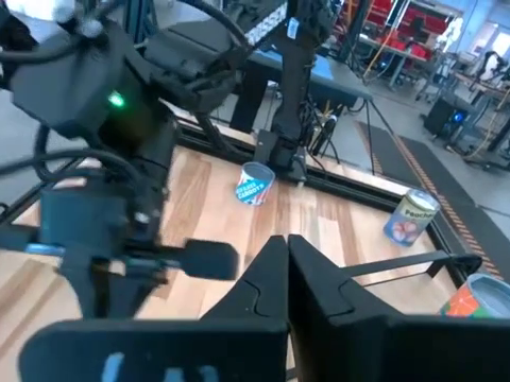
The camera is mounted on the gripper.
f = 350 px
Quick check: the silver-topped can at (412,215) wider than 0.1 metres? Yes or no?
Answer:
no
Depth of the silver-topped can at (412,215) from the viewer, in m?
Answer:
0.683 metres
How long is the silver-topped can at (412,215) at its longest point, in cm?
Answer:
11.7 centimetres
